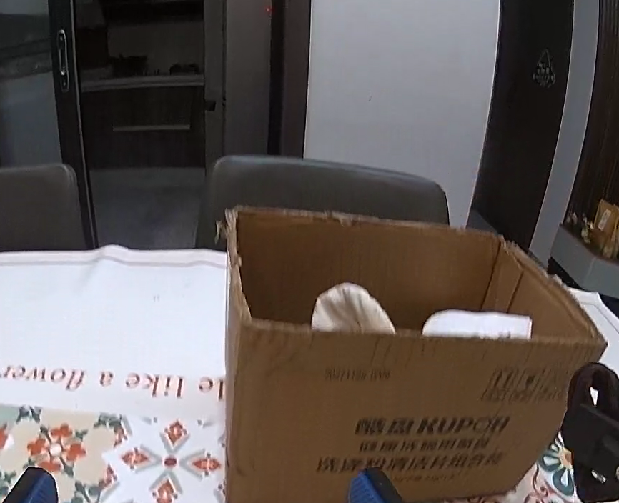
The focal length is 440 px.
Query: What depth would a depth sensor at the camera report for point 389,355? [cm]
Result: ~20 cm
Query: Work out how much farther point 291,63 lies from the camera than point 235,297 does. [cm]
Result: ~103 cm
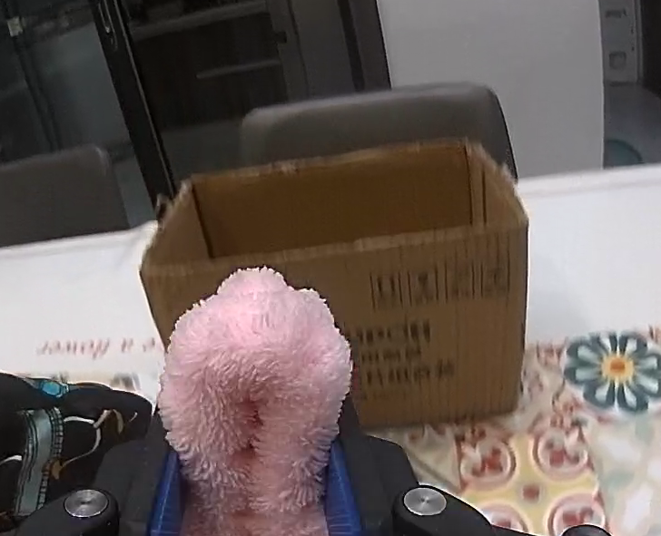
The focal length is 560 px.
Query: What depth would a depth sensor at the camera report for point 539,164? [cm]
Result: ~149 cm
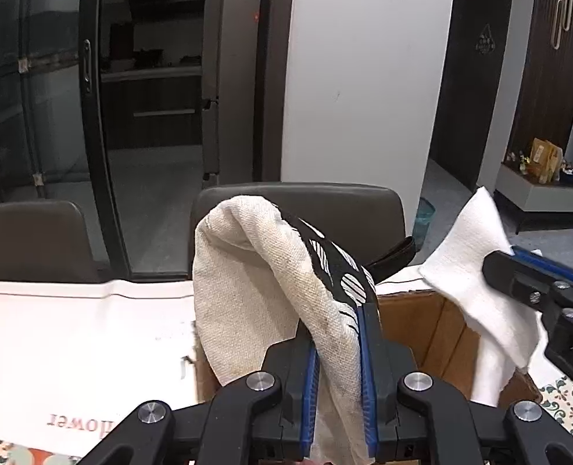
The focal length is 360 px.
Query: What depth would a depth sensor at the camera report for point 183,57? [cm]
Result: ~301 cm
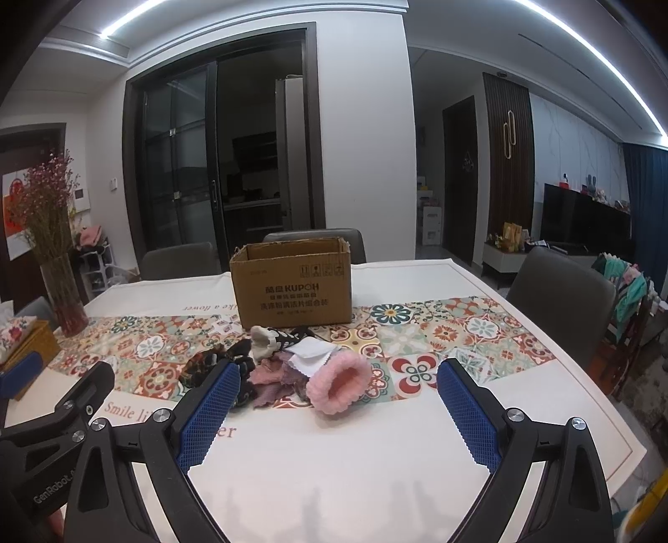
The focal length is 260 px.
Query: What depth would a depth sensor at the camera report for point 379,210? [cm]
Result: ~158 cm
